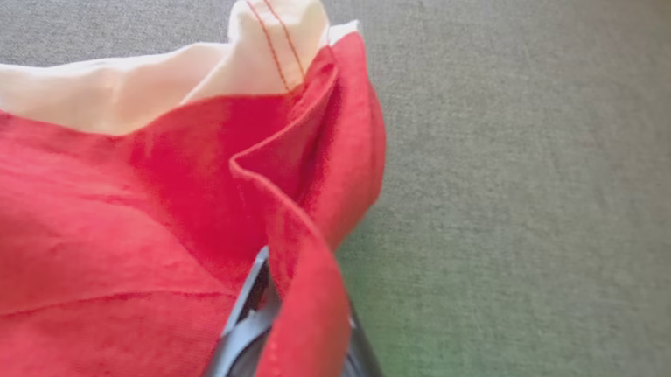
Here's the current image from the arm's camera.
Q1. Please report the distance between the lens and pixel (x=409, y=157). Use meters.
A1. around 0.16 m

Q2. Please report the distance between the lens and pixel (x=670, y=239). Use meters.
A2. around 0.16 m

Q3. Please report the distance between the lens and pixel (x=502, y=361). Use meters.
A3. around 0.13 m

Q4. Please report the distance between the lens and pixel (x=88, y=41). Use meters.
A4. around 0.18 m

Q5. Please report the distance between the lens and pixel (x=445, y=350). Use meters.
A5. around 0.13 m

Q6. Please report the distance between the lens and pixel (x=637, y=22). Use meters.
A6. around 0.23 m

